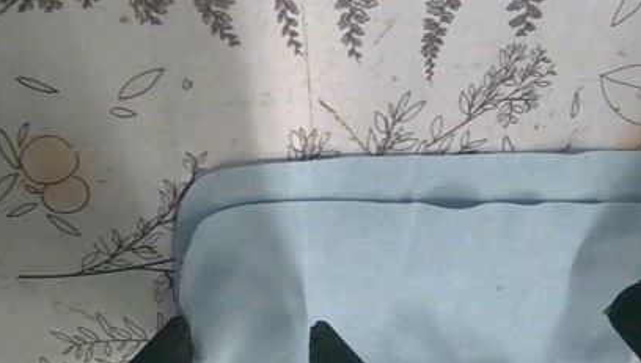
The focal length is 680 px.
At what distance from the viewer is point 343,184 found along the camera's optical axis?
0.482 feet

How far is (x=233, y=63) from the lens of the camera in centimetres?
12.8

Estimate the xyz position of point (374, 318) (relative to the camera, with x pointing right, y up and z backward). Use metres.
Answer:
(0.013, -0.034, -0.165)

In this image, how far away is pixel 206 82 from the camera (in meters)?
0.13

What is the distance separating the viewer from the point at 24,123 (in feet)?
0.38

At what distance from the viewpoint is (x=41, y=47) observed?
0.11 m

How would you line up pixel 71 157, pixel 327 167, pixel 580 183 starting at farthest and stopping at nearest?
pixel 580 183 > pixel 327 167 > pixel 71 157

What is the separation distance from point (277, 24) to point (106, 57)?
3.2 centimetres

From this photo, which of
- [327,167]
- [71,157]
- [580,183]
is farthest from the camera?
[580,183]

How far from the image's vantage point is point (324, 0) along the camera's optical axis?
0.13 meters

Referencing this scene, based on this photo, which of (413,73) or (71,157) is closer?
(71,157)

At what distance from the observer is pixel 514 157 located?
0.534 ft

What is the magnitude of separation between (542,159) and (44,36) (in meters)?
0.11

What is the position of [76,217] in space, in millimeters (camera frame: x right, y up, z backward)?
(-47, -7, -127)

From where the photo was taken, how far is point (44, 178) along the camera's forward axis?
0.400ft

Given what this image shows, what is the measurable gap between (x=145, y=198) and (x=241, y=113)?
0.99 inches

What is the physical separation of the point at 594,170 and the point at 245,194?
9.0 cm

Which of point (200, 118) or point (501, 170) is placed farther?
point (501, 170)

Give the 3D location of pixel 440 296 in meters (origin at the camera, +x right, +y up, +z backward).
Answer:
(0.030, -0.029, -0.172)

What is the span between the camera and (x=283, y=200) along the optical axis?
0.14 meters
